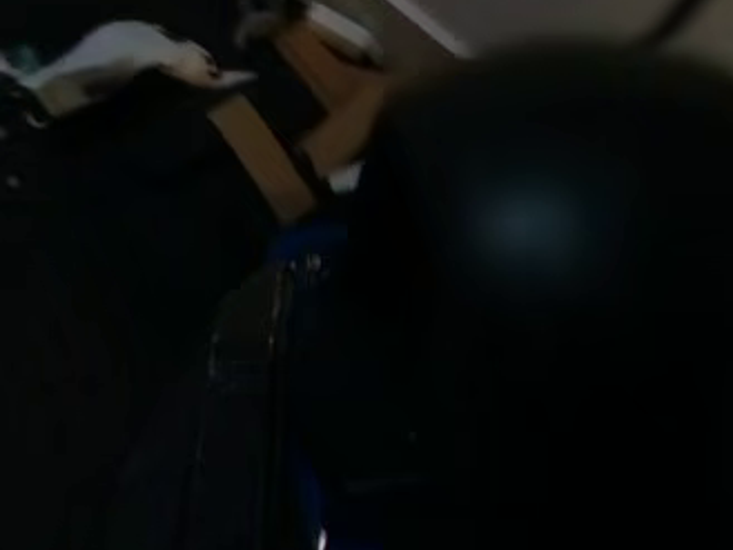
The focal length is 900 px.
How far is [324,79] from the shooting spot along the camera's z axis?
817 millimetres

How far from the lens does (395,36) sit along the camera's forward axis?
2.727ft

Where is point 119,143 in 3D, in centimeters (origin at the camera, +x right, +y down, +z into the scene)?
(-20.7, -11.0, 72.4)

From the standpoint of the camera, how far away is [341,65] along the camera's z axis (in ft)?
2.726

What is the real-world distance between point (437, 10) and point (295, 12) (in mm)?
141

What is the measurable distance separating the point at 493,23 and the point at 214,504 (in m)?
0.768

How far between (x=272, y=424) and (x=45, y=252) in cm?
65.8

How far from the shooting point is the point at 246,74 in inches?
31.21

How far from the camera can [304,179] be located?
77.4cm

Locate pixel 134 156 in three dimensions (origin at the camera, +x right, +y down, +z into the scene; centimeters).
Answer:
(-19.3, -9.8, 72.3)

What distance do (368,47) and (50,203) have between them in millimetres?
337

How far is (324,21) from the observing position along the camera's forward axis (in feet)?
2.718

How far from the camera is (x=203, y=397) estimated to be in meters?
0.073

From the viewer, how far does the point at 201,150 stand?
29.22 inches

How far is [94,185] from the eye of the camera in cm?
70.9

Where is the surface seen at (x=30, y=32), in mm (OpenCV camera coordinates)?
(-291, -210, 734)
